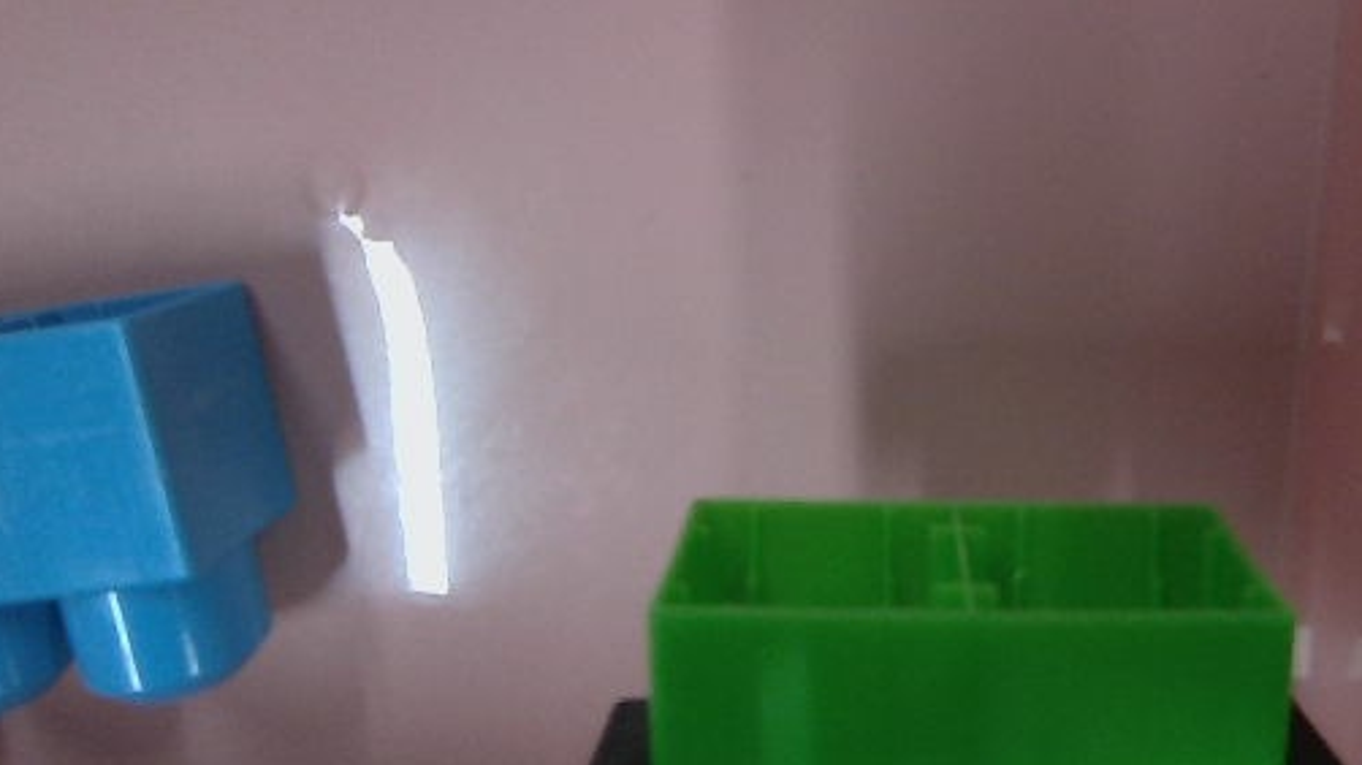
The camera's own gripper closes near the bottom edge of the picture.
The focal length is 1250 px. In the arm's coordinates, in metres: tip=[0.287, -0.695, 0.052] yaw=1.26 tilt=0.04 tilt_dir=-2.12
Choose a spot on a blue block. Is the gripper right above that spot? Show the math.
Blue block: at (134, 457)
Going straight down, the gripper lands at: (950, 758)
Offset right in the image ~ -0.110 m
Offset up in the image ~ 0.038 m
Image right, in the arm's axes = (cos(yaw), sin(yaw)) = (cos(1.26), sin(1.26)) = (0.306, 0.952)
Image up, in the arm's axes = (-sin(yaw), cos(yaw)) = (-0.952, 0.306)
Move = offset right * image right + offset up * image up = -0.110 * (0.306, 0.952) + 0.038 * (-0.952, 0.306) = (-0.070, -0.093) m
Goal = tip + move = (0.287, -0.695) + (-0.070, -0.093) = (0.217, -0.788) m
Length of the move = sqrt((-0.070)**2 + (-0.093)**2) = 0.116 m
Lined up (within 0.02 m)? 0.116 >= 0.02, so no
